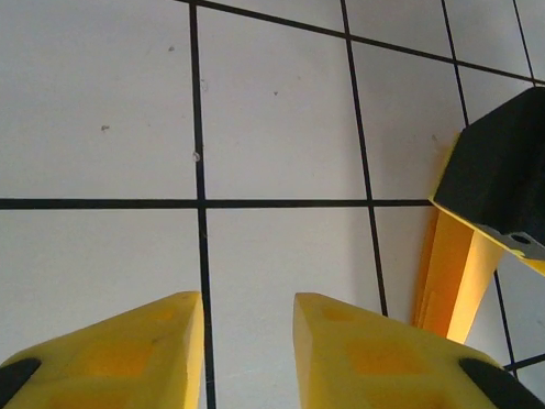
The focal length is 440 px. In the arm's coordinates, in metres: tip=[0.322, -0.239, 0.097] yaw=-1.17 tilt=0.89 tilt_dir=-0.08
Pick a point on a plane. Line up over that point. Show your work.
Plane: at (453, 274)
Where the gripper would land: (131, 302)
Error right in the image ≈ 0.167 m
Error up in the image ≈ 0.012 m
Image right, in the arm's axes = (cos(yaw), sin(yaw)) = (cos(-1.17), sin(-1.17)) = (0.390, -0.921)
Image up, in the arm's axes = (-sin(yaw), cos(yaw)) = (0.921, 0.390)
Move = error right × image right + error up × image up = 0.167 × (0.390, -0.921) + 0.012 × (0.921, 0.390) = (0.076, -0.149) m
New position = tip + move = (0.322, -0.239) + (0.076, -0.149) = (0.398, -0.388) m
Length of the move = √(0.076² + (-0.149)²) = 0.167 m
Lined up already (within 0.02 m)? 0.167 ≥ 0.02, so no
